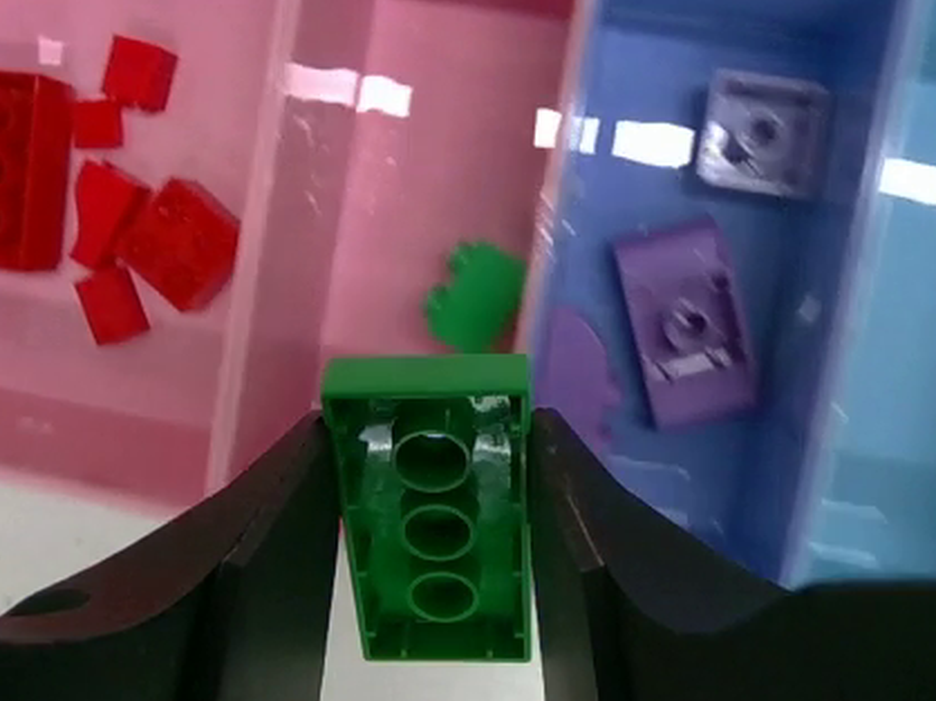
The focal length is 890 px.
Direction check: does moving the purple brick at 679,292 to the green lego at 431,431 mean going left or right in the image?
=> Left.
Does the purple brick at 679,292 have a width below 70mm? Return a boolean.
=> True
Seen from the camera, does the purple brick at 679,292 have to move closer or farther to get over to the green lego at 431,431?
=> Closer.
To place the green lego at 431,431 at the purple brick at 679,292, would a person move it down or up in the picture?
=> Up.
